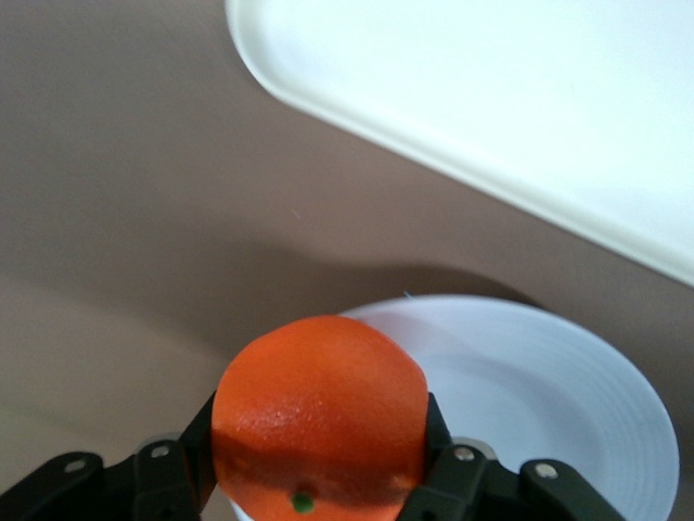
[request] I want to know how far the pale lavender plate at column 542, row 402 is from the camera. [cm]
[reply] 20.6 centimetres
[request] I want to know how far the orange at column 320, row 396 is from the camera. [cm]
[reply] 12.3 centimetres
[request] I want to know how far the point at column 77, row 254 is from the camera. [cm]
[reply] 21.5 centimetres
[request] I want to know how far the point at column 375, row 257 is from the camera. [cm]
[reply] 20.1 centimetres
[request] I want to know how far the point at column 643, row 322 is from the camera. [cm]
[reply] 20.1 centimetres
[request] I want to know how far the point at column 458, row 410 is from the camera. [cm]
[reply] 21.5 centimetres
